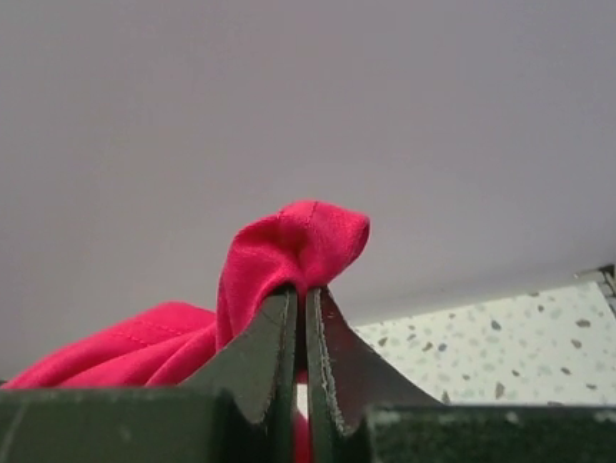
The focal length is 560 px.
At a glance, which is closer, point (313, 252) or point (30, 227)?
point (313, 252)

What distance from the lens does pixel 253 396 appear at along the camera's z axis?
0.247ft

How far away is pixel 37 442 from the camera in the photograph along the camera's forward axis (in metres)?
0.03

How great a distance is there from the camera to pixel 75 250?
904 mm

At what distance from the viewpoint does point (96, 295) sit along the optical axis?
37.94 inches

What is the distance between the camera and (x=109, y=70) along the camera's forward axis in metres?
0.71

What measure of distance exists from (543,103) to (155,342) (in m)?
0.69

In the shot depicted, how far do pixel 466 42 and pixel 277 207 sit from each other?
1.138 ft

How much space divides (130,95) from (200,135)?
104 millimetres

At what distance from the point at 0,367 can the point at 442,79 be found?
3.246 ft

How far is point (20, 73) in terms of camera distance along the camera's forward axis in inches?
28.30

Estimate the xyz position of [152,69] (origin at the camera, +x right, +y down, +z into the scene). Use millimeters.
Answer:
(-198, -206, 711)

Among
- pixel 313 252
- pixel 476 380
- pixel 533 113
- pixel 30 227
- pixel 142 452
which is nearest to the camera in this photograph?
pixel 142 452

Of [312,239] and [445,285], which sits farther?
[445,285]

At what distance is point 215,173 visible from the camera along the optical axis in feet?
2.65

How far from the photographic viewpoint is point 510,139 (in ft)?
2.49

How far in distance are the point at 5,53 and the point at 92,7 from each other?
13.8cm

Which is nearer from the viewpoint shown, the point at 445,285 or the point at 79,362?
the point at 79,362

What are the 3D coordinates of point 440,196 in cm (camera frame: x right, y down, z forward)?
(19.4, -5.1, 82.0)

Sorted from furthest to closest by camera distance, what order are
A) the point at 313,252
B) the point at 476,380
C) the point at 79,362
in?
the point at 476,380
the point at 79,362
the point at 313,252

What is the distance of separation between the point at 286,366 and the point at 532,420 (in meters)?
0.06

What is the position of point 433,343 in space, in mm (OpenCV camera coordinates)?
(195, 174, 876)

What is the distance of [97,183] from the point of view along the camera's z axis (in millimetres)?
821
